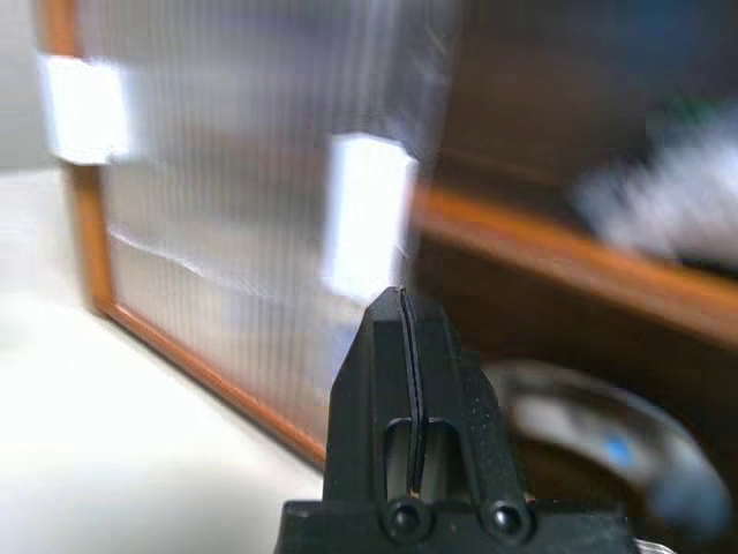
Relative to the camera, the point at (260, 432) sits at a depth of 26.7 centimeters.
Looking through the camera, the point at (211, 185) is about 23.9 centimeters away.
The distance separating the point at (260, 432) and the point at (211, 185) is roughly 14.4 centimeters.
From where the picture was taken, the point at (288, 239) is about 21.7 centimeters away.
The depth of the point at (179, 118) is 23.9 centimeters.
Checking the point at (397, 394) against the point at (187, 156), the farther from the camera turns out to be the point at (187, 156).
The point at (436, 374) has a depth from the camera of 7.6 centimeters.
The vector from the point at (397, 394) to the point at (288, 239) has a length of 15.4 centimeters.
